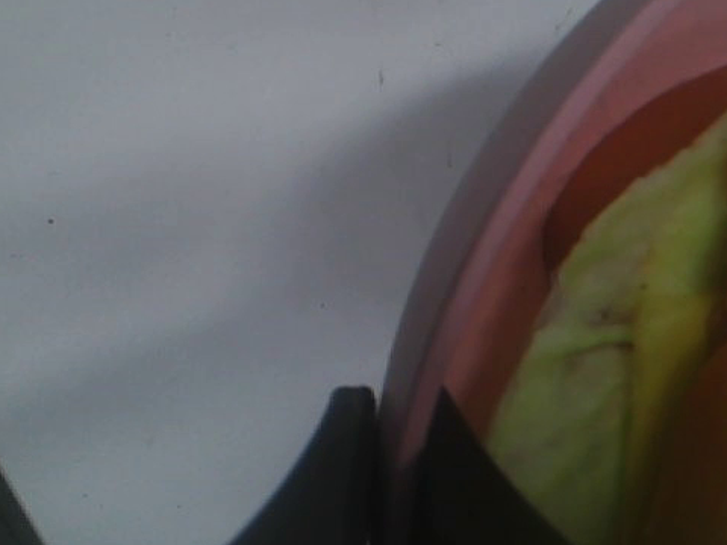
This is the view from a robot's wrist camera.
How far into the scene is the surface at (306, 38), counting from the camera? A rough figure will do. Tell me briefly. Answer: 253 mm, roughly.
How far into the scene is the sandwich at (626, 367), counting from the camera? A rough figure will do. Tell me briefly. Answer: 119 mm, roughly.
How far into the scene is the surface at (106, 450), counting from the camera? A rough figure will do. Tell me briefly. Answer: 260 mm, roughly.
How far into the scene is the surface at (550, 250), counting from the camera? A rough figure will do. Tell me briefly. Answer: 119 mm, roughly.
